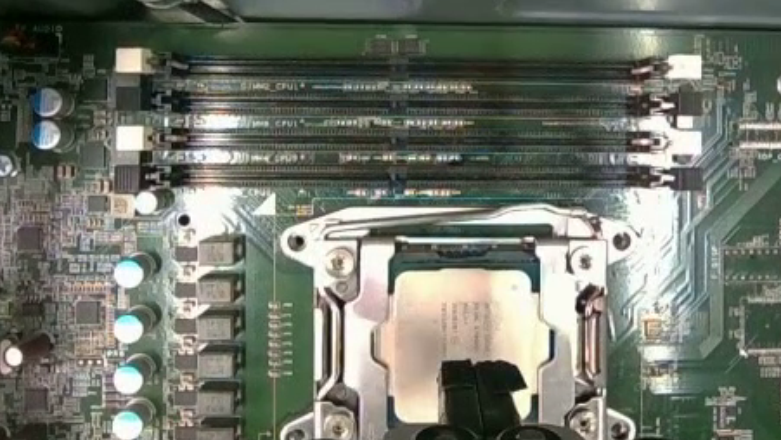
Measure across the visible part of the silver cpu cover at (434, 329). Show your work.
Real size ≈ 8.2 cm
Opposite edges: (316, 329), (606, 329)
Size in the image = 606 - 316 = 290 px
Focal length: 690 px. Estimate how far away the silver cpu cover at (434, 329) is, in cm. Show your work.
Depth = focal length · real size / size in the image = 690 · 8.2 / 290 = 19.5 cm
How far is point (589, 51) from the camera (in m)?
0.201
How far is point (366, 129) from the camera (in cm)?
19.6
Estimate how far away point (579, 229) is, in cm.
19.8
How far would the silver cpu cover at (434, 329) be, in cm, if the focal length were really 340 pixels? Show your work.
Depth = focal length · real size / size in the image = 340 · 8.2 / 290 = 9.6 cm
